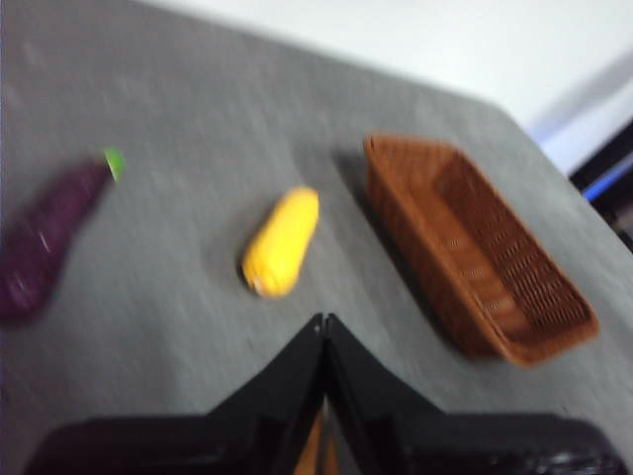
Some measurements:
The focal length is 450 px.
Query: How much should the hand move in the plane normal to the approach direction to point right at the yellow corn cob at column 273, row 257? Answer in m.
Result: left 0.041, down 0.069
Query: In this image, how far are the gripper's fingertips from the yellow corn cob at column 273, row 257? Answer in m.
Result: 0.231
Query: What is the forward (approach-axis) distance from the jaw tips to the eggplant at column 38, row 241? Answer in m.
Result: 0.152
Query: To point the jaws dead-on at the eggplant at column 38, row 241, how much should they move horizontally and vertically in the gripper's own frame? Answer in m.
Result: left 0.181, down 0.030
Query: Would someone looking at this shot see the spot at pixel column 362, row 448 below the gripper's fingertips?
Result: yes
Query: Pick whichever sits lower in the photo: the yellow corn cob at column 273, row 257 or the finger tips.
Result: the finger tips
